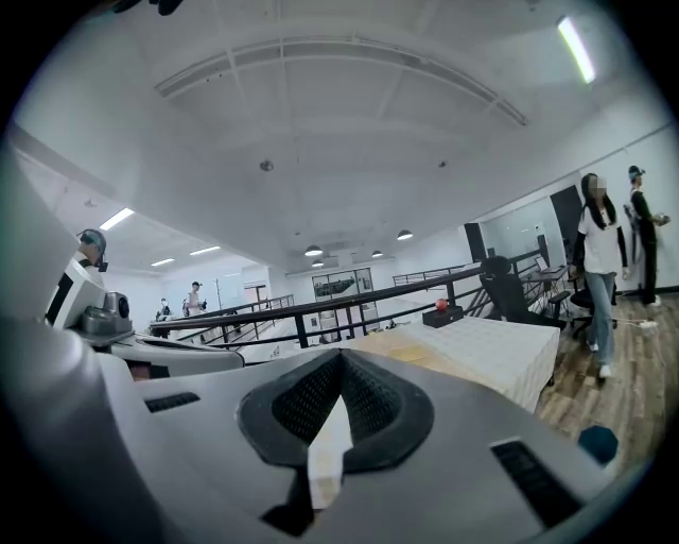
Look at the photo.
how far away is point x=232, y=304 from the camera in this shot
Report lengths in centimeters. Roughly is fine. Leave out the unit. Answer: 487
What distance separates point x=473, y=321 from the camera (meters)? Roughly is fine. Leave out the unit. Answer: 0.77
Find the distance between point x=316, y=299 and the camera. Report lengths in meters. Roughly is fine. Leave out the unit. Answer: 7.48
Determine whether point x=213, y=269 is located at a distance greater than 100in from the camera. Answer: Yes
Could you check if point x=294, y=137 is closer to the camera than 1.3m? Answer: No
